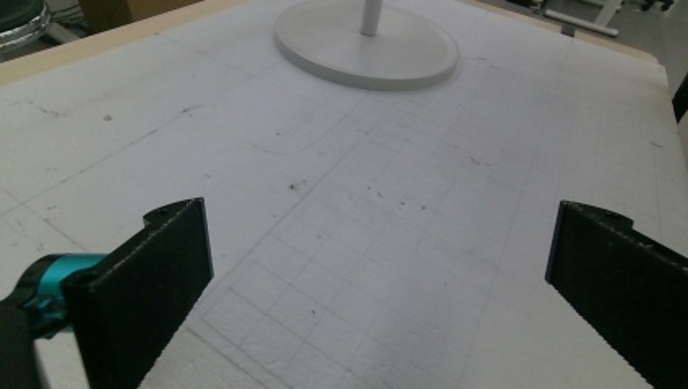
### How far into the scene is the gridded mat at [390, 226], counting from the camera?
22.4 centimetres

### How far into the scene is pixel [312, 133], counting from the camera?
28.1 centimetres

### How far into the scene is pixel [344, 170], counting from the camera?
25.5 centimetres

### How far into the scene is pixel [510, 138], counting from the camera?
31.3 centimetres

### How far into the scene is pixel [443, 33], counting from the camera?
43.4 centimetres

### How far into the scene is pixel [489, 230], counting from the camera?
23.1 centimetres

